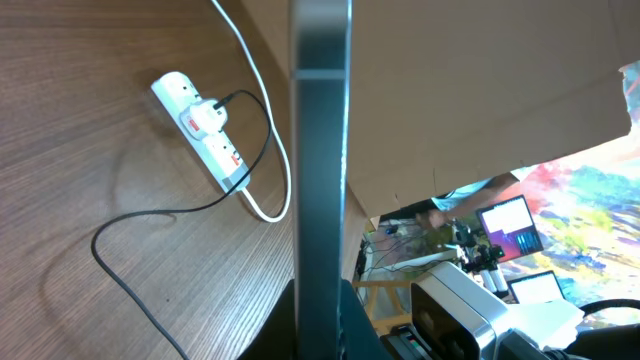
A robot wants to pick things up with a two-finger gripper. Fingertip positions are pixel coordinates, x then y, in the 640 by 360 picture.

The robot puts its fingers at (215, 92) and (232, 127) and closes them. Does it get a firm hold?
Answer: Yes

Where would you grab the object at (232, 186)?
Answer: [[206, 90], [231, 126]]

